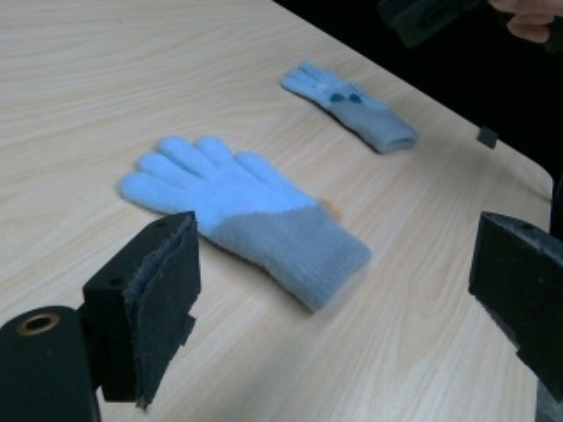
distance from the plain glove near (x=241, y=215) to the point at (x=252, y=340)? I need it in millimetres. Roughly is fine. -> 63
Please report the distance between the lens and the plain glove near (x=241, y=215). I need it in millimetres. Roughly is fine. -> 198
The point at (x=329, y=241) closer than the point at (x=560, y=276)? Yes or no? -> No
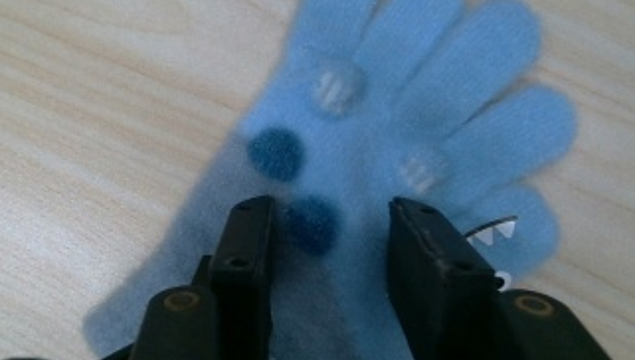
distance from the point at (x=248, y=107) to the glove near (x=394, y=190)? I need it in millimetres. Roughly is fine. -> 44
Please report the distance between the lens and the glove near (x=394, y=190). I need it in millimetres. Roughly is fine. -> 103
